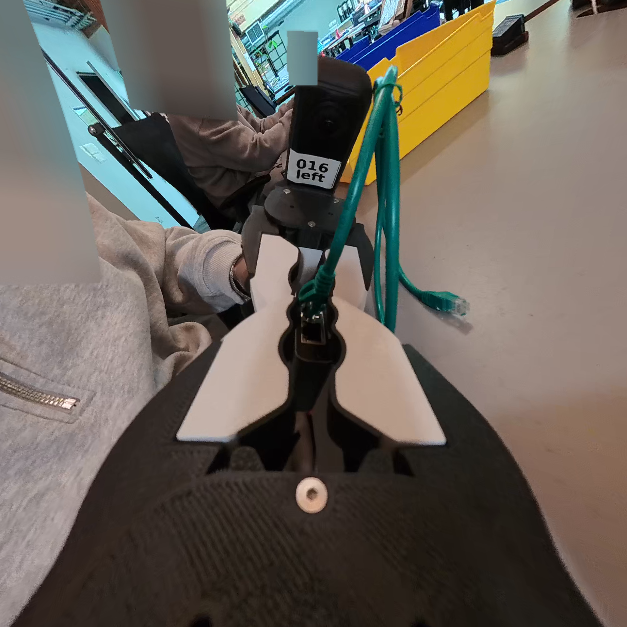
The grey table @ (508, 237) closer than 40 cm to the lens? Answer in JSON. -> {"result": true}
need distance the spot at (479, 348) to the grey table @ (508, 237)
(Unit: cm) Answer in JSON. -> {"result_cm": 11.6}
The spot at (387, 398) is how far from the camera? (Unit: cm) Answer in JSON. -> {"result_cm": 7.5}
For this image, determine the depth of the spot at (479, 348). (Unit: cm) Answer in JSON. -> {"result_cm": 18.2}
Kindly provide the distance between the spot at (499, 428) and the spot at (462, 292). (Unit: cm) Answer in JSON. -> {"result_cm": 10.9}
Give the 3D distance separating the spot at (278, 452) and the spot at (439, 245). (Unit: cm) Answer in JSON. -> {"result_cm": 24.2}
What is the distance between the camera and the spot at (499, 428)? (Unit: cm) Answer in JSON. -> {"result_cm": 14.9}
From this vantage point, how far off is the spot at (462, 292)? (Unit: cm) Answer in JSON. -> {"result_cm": 21.8}
